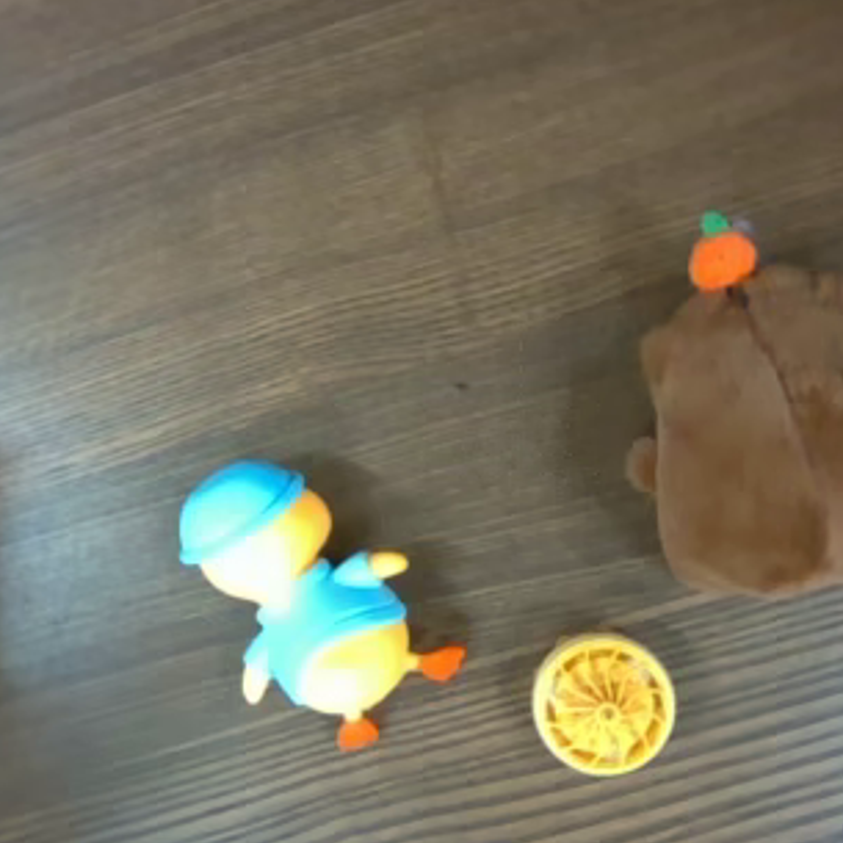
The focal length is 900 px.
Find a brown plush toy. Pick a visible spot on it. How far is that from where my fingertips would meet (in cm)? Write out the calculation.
Where the fingertips would meet: pixel (412, 785), depth: about 9.5 cm
Brown plush toy: pixel (775, 468), depth: about 26.6 cm
Forward = object depth - fingertip depth = 26.6 - 9.5 = 17.1 cm
Right of the fingertips: about 10.7 cm
Down from the fingertips: about -3.1 cm
Straight-line distance = sqrt(forward^2 + right^2 + down^2) = sqrt(17.1^2 + 10.7^2 + (-3.1)^2) = 20.4 cm
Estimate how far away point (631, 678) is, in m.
0.327
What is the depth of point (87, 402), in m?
0.377
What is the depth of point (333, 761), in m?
0.360
